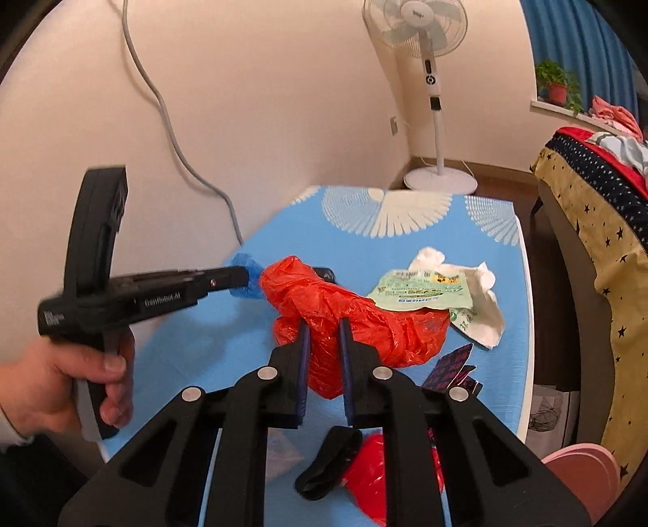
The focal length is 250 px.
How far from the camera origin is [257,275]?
0.22 m

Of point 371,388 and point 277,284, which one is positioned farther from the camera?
point 277,284

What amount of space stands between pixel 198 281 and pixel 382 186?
979mm

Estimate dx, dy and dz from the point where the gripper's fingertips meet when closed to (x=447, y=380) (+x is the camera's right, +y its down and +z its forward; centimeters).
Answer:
(9.5, 5.2, 3.3)

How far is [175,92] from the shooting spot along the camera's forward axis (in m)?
0.25

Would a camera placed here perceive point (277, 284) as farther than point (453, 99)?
No

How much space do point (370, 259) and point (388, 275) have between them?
6.0cm

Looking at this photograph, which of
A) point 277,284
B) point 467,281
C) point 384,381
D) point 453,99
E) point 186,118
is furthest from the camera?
point 453,99

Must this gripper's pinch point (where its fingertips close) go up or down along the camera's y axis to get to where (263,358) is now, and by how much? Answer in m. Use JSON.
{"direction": "down", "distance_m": 0.067}

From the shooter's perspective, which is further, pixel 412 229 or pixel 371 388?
pixel 412 229

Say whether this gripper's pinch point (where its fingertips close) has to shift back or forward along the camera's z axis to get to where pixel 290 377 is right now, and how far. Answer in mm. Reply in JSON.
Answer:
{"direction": "back", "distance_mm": 50}

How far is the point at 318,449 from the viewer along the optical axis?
17.4 centimetres

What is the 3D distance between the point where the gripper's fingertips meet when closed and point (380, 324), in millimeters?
31

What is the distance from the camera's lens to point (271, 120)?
43.4cm

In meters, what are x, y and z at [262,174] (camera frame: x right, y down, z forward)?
(-0.119, -0.179, 0.452)

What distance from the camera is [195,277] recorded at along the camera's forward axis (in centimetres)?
15.8

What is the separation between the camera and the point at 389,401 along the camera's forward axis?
6.6 cm

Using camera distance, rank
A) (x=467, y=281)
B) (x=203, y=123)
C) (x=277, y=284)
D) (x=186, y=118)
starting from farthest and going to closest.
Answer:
(x=203, y=123)
(x=186, y=118)
(x=467, y=281)
(x=277, y=284)

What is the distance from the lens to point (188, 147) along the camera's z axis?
307 mm

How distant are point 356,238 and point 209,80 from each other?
0.37 m

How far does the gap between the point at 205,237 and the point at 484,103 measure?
1.39m

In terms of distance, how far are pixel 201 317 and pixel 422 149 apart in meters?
1.41

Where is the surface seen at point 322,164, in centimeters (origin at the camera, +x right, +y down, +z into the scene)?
(-0.2, -26.7, 61.7)

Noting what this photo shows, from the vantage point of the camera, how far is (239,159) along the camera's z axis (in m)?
0.40

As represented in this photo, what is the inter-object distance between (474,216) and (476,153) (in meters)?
1.09

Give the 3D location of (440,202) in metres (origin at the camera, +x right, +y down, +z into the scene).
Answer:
(0.212, -0.115, 0.406)

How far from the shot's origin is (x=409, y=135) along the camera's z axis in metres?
1.23
